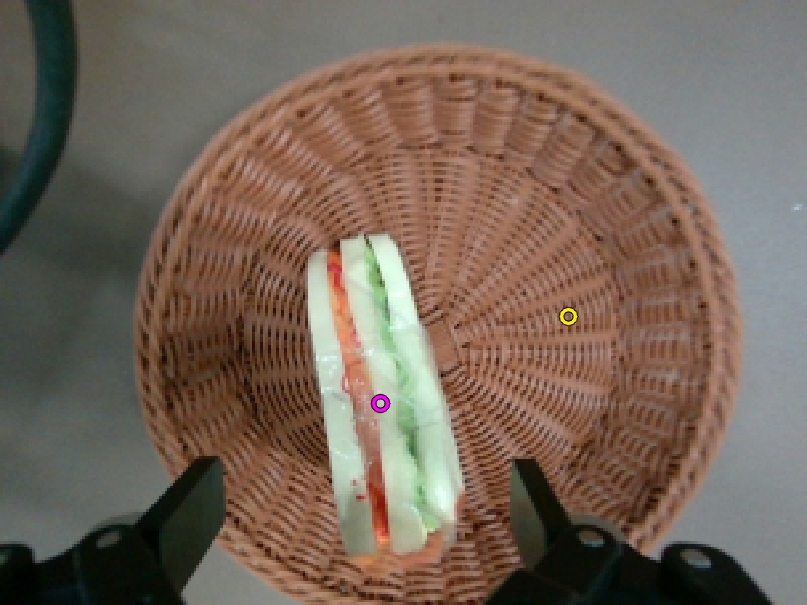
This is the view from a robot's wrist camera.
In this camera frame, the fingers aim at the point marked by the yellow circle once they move up.
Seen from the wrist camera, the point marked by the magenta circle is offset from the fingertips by 0.001 m right.
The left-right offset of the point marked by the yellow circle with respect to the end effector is 0.103 m right.
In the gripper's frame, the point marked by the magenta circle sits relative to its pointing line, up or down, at 0.004 m up.
